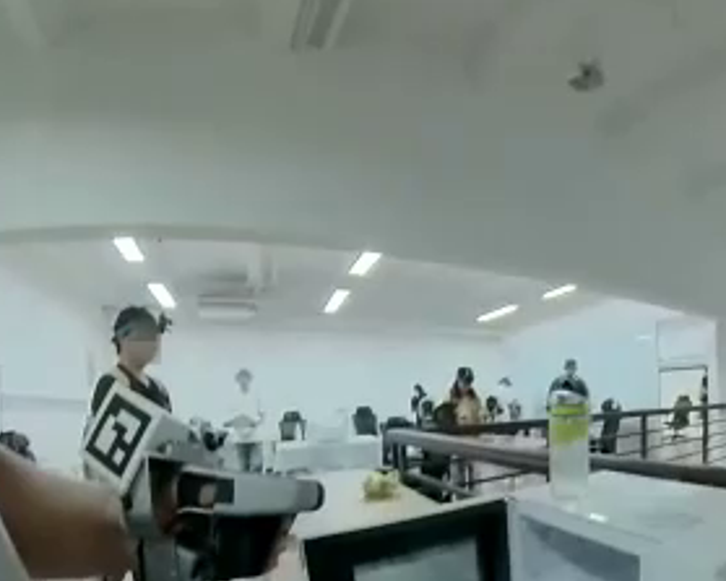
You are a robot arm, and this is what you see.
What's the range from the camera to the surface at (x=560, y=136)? 115.8 inches.
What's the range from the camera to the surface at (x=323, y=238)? 97.0 inches.
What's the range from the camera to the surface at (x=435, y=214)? 102.6 inches.
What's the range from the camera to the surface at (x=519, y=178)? 109.7 inches.
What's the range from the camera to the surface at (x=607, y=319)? 190.6 inches.
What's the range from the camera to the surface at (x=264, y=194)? 94.8 inches.
